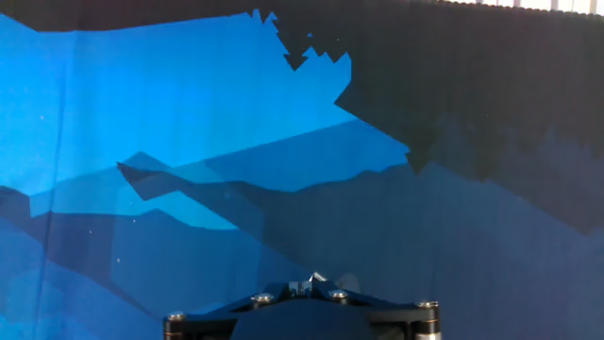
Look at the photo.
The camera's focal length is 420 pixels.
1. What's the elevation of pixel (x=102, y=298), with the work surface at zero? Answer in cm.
0.0
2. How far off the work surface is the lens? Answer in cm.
47.1
